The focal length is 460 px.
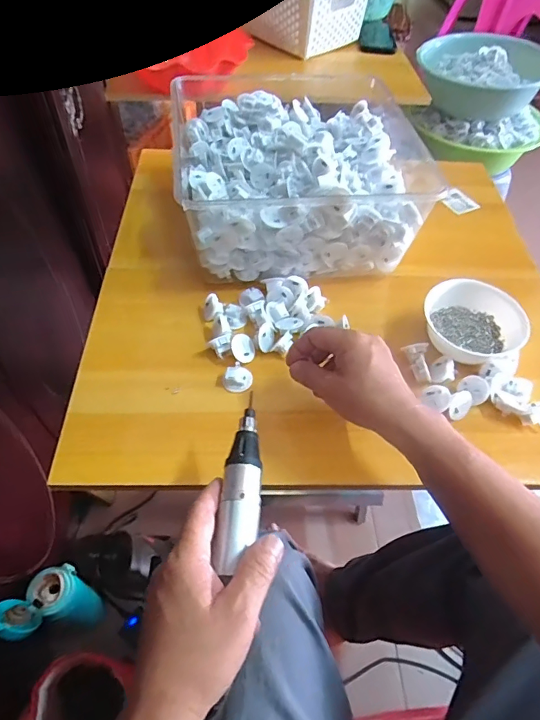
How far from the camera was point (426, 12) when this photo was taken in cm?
202.6

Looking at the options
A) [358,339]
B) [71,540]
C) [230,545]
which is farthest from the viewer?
[71,540]

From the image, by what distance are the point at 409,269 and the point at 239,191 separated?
0.298 metres

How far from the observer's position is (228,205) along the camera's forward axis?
53.2 cm

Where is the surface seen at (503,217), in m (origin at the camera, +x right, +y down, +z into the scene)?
(0.350, -0.214, 0.694)

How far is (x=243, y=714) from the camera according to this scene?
35.8 cm

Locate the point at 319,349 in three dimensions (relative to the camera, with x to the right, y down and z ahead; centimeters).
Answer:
(4.7, -1.0, 44.4)

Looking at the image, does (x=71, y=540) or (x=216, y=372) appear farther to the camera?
(x=71, y=540)

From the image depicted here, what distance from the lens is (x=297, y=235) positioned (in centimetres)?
52.3

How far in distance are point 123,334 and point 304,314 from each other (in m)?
0.215

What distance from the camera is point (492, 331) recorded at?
551mm

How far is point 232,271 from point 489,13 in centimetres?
166.7

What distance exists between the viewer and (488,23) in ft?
5.284

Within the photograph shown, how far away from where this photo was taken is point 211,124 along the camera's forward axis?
635 mm

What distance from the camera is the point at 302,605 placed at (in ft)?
1.327

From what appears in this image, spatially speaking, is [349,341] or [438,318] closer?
[349,341]

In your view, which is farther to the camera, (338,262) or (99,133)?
(99,133)

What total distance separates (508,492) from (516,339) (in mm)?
242

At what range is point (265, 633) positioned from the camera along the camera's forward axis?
1.244ft

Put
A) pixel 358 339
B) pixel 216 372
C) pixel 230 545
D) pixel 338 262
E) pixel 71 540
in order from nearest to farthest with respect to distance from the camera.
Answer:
pixel 230 545, pixel 358 339, pixel 216 372, pixel 338 262, pixel 71 540

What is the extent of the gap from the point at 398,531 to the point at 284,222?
0.648 meters

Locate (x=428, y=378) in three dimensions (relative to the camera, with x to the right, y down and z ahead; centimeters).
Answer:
(17.2, 2.0, 50.2)

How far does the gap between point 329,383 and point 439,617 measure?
0.322 meters
